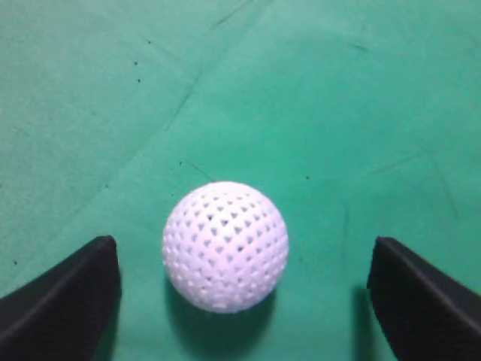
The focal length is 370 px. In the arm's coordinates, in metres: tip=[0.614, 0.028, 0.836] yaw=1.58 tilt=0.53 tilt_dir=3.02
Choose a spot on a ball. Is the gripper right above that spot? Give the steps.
Ball: at (226, 245)
Spot straight below the gripper: (247, 265)
Error right in the image ≈ -0.007 m
Error up in the image ≈ 0.008 m
Image right, in the arm's axes = (cos(yaw), sin(yaw)) = (cos(1.58), sin(1.58)) = (-0.009, 1.000)
Image up, in the arm's axes = (-sin(yaw), cos(yaw)) = (-1.000, -0.009)
Move = error right × image right + error up × image up = -0.007 × (-0.009, 1.000) + 0.008 × (-1.000, -0.009) = (-0.008, -0.007) m
New position = tip + move = (0.614, 0.028) + (-0.008, -0.007) = (0.606, 0.021) m
Length of the move = √((-0.008)² + (-0.007)²) = 0.011 m
Lined up (within 0.02 m)? 0.011 < 0.02, so yes
